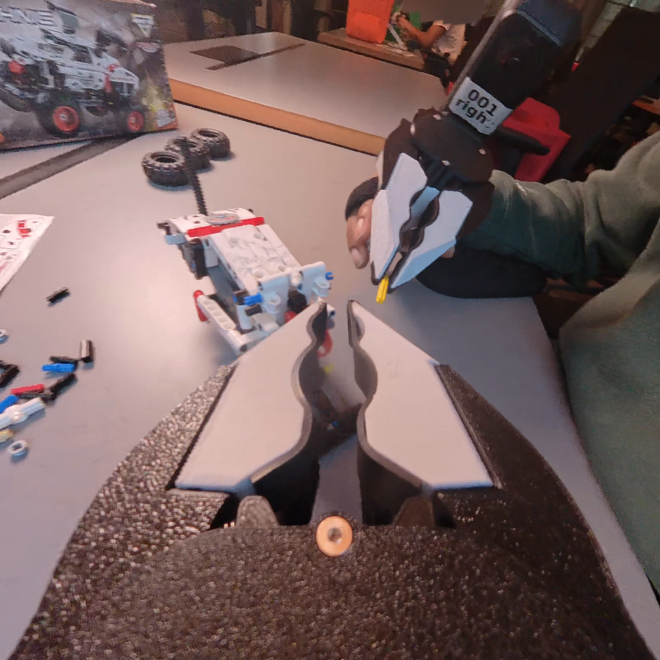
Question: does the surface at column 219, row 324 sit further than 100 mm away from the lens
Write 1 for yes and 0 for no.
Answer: 1

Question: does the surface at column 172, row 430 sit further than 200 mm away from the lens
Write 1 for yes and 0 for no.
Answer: 0

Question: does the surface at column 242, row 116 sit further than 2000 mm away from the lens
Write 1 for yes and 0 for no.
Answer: 0

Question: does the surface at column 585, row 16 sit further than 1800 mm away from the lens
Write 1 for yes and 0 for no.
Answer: 1

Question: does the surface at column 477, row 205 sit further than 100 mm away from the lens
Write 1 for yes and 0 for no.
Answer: 1

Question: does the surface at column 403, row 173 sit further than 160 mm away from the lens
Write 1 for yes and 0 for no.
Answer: 1

